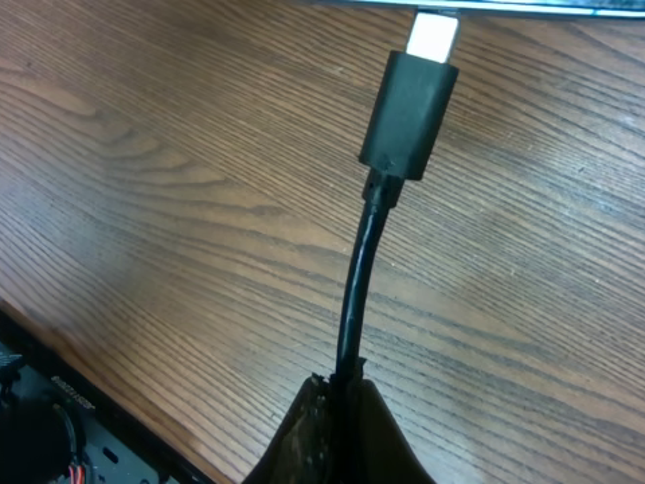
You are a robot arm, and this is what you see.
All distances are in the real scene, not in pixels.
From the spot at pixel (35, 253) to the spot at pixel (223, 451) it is 0.238 metres.
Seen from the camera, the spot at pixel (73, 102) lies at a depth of 0.369 metres.
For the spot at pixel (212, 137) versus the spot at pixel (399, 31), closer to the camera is the spot at pixel (399, 31).
